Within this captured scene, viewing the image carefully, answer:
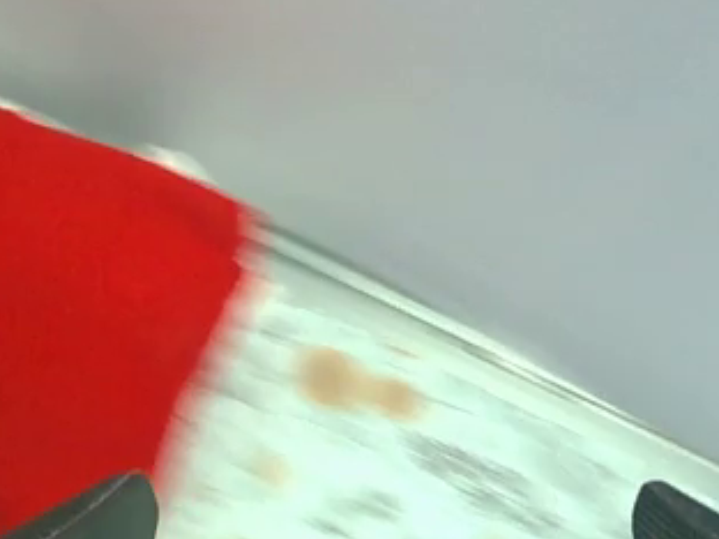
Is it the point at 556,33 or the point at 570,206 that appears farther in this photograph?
the point at 570,206

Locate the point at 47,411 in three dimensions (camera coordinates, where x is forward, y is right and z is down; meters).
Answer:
(0.389, -0.134, 0.061)

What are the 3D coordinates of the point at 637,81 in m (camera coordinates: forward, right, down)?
(0.401, 0.121, -0.080)

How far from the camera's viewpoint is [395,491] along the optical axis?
485 mm

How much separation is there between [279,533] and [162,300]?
0.430ft

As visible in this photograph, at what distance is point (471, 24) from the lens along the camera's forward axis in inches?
16.00

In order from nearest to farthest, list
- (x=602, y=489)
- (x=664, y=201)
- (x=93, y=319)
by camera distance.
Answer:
(x=93, y=319)
(x=664, y=201)
(x=602, y=489)

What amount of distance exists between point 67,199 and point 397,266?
7.88 inches

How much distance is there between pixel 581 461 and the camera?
0.537 metres

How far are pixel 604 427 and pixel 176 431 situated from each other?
0.276 metres

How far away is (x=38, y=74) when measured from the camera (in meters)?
0.514

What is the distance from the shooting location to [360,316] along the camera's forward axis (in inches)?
21.29

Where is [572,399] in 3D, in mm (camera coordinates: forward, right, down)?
(561, 135, 82)

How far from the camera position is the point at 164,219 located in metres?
0.444

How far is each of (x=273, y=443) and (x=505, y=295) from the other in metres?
0.166

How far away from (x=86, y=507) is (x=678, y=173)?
14.50 inches

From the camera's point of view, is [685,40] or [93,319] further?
[93,319]

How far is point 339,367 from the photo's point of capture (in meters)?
0.515

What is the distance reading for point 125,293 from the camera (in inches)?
16.69

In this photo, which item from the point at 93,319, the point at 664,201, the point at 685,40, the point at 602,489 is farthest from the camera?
the point at 602,489

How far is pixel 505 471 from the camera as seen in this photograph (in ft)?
1.688

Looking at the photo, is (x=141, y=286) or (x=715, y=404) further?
(x=715, y=404)

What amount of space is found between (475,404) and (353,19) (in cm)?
23.1
